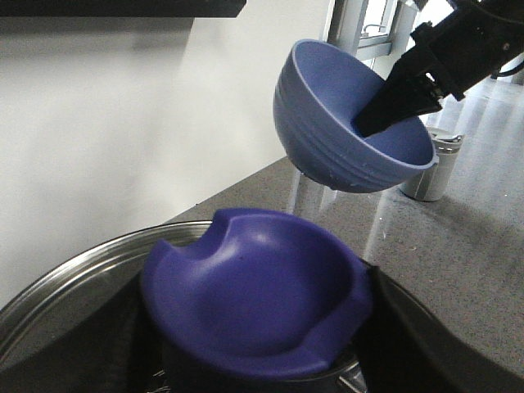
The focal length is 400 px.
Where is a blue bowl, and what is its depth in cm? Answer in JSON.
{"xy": [324, 86], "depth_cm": 37.7}
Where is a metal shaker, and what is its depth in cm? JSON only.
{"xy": [426, 187], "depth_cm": 75.6}
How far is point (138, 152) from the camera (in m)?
0.503
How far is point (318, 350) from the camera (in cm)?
8.5
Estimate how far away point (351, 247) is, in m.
0.612
